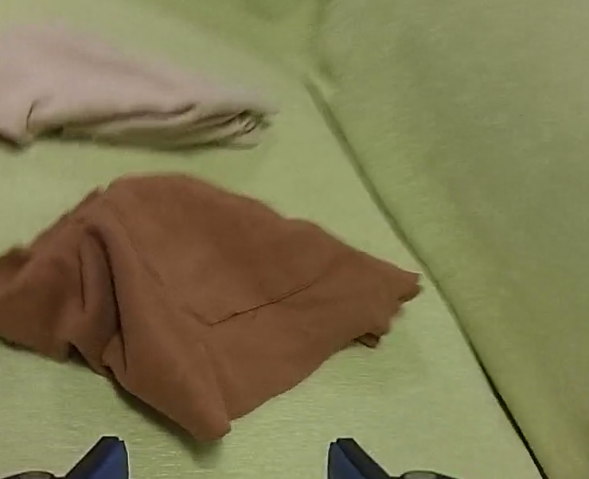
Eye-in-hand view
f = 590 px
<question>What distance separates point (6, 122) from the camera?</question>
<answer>I'd say 0.295 m.</answer>
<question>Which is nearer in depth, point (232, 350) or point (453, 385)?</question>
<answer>Point (232, 350), it seems.</answer>
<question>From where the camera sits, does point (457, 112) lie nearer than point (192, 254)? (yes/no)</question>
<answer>No</answer>
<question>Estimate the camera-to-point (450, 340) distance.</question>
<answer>It's roughly 0.417 m from the lens.</answer>
